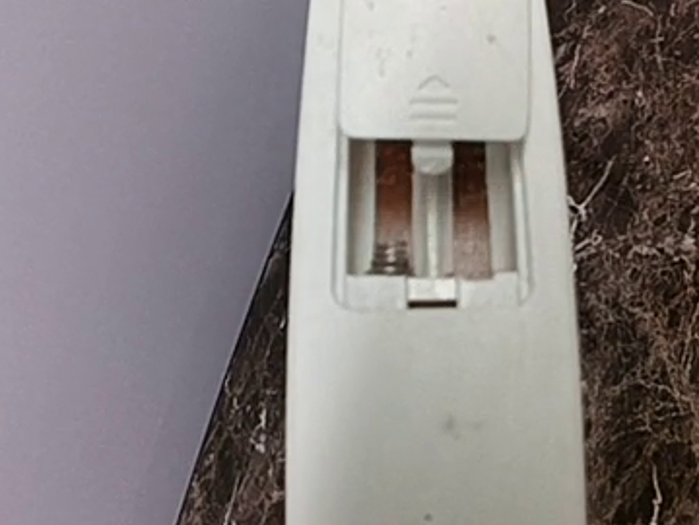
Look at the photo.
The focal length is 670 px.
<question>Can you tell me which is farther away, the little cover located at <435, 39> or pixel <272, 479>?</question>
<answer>pixel <272, 479></answer>
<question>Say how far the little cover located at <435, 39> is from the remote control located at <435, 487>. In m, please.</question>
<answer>0.054 m</answer>
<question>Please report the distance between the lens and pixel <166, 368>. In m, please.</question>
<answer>0.681 m</answer>
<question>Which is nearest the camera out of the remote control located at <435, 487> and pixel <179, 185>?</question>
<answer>the remote control located at <435, 487></answer>
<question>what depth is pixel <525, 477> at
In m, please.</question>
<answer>0.070 m</answer>
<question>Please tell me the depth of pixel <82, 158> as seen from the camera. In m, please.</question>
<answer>0.629 m</answer>
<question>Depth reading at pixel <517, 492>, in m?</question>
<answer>0.070 m</answer>
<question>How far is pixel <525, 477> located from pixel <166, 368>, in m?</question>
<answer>0.653 m</answer>
